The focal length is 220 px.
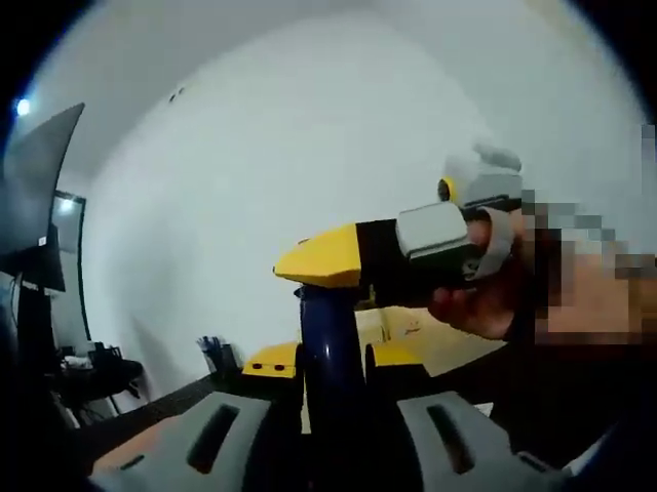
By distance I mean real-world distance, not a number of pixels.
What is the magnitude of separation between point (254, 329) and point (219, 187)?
1.660 ft

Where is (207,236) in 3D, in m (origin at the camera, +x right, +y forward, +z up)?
(-0.438, 0.672, 0.034)

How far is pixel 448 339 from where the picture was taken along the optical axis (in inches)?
13.57

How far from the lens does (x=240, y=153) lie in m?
0.689

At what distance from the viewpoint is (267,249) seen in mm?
621

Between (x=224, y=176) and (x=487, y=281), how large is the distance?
2.649 feet

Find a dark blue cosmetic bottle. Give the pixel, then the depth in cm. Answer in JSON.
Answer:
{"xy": [326, 326], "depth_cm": 11.3}

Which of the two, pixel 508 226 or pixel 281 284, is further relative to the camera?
pixel 281 284

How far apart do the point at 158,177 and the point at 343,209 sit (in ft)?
3.109

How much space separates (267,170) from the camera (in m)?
0.655

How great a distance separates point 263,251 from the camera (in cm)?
62.3

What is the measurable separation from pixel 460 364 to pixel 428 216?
328 mm

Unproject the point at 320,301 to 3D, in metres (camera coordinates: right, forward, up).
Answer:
(-0.007, 0.125, -0.033)

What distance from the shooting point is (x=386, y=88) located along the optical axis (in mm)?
615

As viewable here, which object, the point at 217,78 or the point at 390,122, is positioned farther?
the point at 217,78

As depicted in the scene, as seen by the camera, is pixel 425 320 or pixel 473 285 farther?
pixel 425 320

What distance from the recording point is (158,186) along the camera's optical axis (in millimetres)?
774

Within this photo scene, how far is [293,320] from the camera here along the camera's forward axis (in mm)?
582
